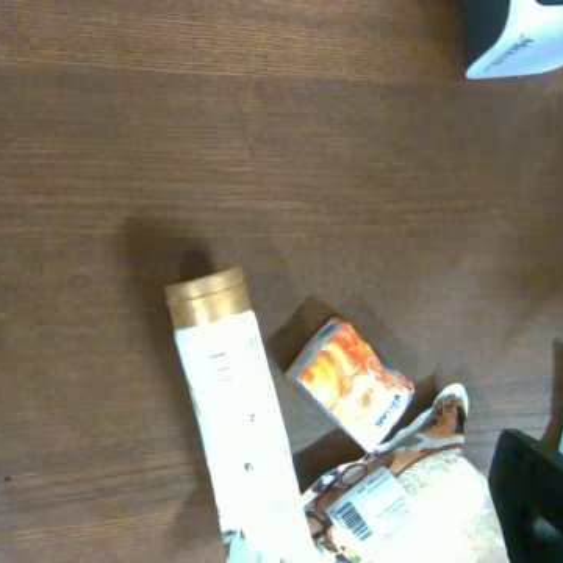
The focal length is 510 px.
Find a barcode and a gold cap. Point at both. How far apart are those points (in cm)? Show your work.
Barcode: pixel (352, 518), depth: about 31.9 cm
Gold cap: pixel (205, 299), depth: about 28.4 cm
Difference in the image plane: about 16.6 cm
Depth difference = 31.9 - 28.4 = 3.5 cm
Straight-line distance = sqrt(difference in the image plane^2 + depth difference^2) = sqrt(16.6^2 + 3.5^2) = 17.0 cm
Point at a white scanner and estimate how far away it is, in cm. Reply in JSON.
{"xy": [529, 36], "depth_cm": 31.7}
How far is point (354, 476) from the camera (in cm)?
33.6
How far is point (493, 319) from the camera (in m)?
0.381
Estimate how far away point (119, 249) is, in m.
0.317
